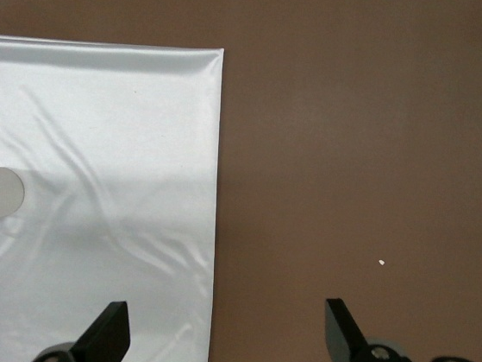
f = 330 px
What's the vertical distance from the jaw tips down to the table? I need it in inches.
I'd estimate 16.9 in.
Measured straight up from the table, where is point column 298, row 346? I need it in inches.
It's 0.0 in up.
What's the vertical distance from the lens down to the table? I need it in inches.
It's 23.0 in up.
